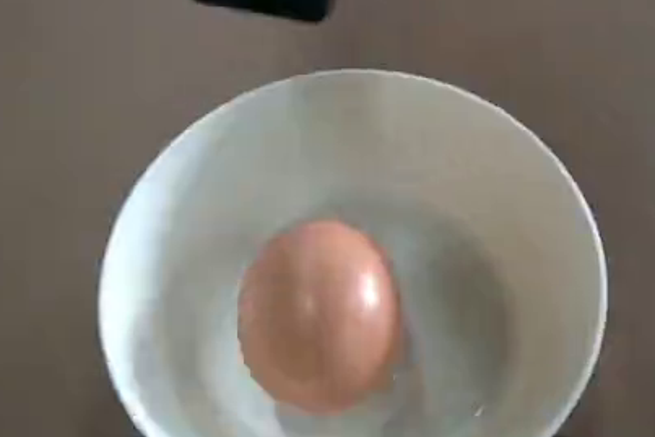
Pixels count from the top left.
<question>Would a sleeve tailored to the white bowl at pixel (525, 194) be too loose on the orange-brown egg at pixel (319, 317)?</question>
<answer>yes</answer>
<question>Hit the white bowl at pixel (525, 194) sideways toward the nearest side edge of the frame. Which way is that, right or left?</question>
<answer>right</answer>
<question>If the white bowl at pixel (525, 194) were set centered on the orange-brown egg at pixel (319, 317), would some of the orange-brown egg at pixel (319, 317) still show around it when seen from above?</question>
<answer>no</answer>
